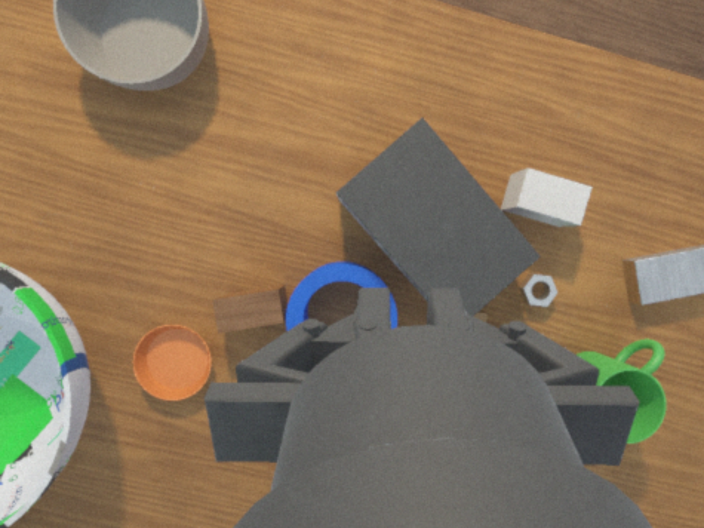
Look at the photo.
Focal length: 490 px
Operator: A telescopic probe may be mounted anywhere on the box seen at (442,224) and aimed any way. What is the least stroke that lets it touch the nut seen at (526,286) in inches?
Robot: 1.2
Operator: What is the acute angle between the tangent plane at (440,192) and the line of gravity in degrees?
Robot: 90
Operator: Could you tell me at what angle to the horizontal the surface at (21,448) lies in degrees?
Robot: 43
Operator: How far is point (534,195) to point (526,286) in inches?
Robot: 4.0
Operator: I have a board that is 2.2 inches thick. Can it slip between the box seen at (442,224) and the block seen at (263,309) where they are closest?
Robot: Yes.
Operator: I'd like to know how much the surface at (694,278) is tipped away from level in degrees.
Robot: 0
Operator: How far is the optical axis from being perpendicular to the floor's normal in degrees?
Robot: 87
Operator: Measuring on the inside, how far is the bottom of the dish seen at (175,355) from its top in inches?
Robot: 0.6
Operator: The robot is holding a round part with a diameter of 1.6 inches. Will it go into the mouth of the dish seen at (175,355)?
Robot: Yes.
